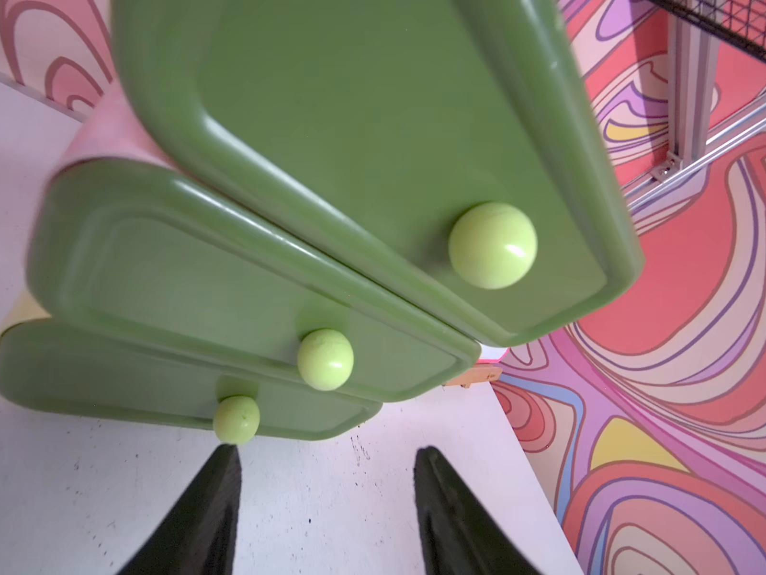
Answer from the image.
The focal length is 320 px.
planar TCP move to the round light-green knob seen at [492, 236]: Right by 44mm and up by 58mm
end effector line-up move for the drawer seen at [157, 266]: Left by 51mm and up by 50mm
the round light-green knob seen at [492, 236] distance to camera: 90mm
